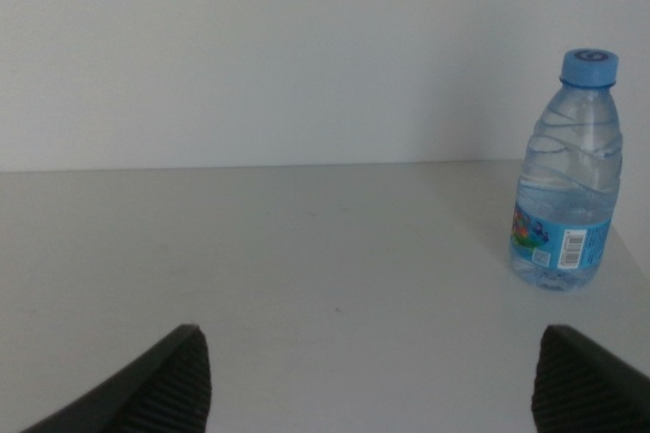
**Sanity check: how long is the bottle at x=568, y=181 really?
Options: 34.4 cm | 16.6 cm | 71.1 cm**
16.6 cm

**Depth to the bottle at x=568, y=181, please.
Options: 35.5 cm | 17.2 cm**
35.5 cm

